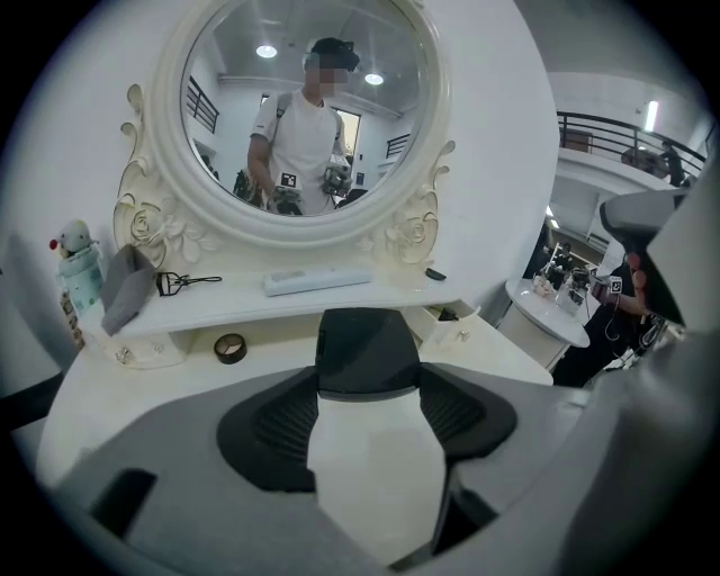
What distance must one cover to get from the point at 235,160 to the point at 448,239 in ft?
1.851

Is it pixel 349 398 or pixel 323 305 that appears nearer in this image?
pixel 349 398

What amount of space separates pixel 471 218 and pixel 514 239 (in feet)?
1.742

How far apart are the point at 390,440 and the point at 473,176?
64.8 centimetres

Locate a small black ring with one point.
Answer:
(232, 348)

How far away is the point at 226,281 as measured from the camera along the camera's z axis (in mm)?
230

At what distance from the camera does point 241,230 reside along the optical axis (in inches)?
8.66

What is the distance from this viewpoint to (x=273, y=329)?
28.7cm

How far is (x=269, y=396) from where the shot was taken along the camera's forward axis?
1.97 inches

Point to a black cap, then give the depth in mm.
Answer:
[435, 275], 410 mm

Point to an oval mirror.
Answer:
(302,111)

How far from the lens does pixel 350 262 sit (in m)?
0.345

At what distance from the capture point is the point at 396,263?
15.63 inches

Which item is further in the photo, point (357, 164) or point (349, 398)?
point (357, 164)

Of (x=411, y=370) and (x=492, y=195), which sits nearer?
(x=411, y=370)

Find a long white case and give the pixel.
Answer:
[316, 278]

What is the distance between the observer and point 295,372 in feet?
0.244

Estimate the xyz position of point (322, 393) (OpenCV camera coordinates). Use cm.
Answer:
(-2.1, 5.5, 7.6)

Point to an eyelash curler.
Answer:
(186, 280)

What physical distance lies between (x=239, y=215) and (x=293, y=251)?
10.5 centimetres

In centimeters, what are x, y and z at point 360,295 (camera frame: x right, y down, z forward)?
(-0.7, 1.6, 27.5)

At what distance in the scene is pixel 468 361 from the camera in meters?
0.294
